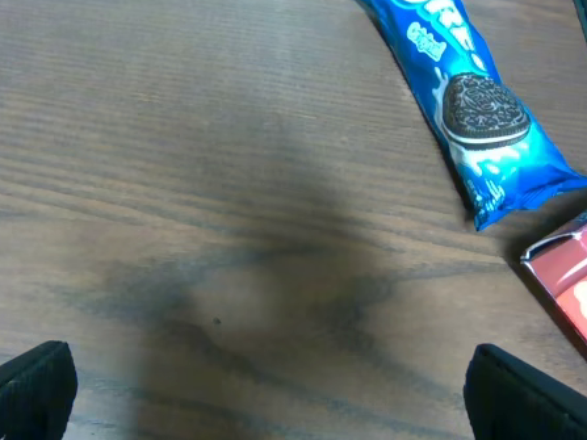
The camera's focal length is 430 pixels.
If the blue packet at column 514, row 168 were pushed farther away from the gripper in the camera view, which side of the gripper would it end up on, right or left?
Right
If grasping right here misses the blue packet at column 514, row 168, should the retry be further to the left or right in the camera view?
Right
